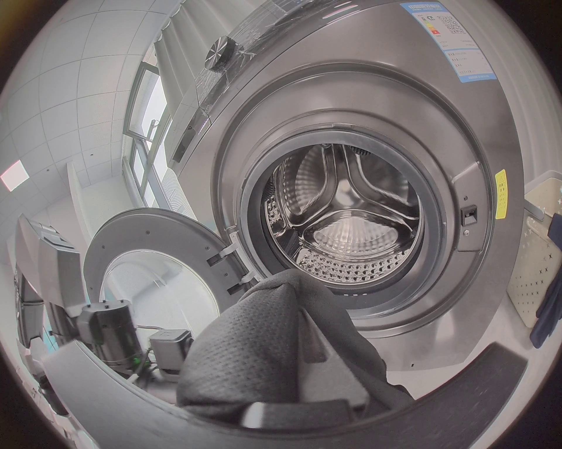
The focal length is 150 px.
Of the pair point (188,127) and point (408,213), the one farther out is point (408,213).
The straight-line distance between point (281,98) and point (395,128) is 13.2 centimeters.
Measured point to point, point (226,131) and point (188,127) are 9.6 centimeters apart.
